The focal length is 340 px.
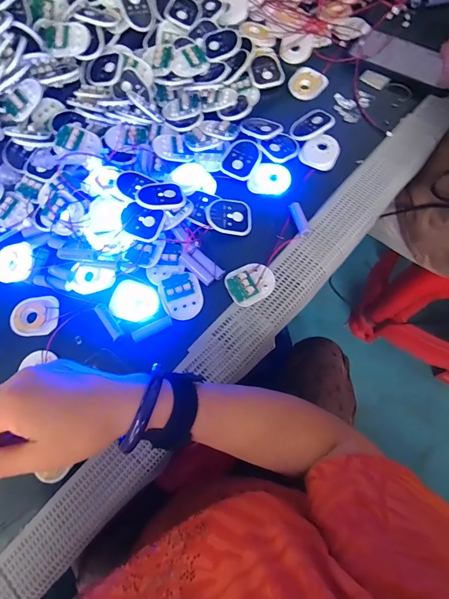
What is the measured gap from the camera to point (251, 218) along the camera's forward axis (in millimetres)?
456

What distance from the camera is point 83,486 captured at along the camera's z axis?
0.355 metres

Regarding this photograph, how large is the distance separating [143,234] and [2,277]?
0.187 meters

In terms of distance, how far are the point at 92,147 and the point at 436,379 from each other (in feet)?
3.711

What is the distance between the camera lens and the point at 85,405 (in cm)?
23.7

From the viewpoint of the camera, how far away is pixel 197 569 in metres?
0.248

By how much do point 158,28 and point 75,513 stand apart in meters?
0.670

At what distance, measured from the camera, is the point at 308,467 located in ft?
0.981

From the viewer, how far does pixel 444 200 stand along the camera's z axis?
521 mm

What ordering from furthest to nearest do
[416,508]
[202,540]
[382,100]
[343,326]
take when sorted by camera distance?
[343,326], [382,100], [202,540], [416,508]

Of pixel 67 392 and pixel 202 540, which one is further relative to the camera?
pixel 202 540

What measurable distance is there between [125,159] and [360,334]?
35.41 inches

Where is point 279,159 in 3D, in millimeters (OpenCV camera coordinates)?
(76, -194, 474)

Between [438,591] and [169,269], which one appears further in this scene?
[169,269]

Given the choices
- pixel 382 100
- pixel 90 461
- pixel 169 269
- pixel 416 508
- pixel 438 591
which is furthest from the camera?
pixel 382 100

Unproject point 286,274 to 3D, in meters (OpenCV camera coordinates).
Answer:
(0.078, -0.031, 0.429)

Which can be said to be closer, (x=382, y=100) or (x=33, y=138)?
(x=33, y=138)

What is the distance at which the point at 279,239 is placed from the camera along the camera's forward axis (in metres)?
0.443

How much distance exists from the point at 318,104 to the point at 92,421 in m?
0.525

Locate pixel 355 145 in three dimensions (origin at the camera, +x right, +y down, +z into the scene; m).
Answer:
(0.188, -0.220, 0.492)

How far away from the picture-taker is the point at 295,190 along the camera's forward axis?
47.3 cm

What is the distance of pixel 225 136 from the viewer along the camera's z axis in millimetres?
484

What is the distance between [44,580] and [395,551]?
1.079 feet
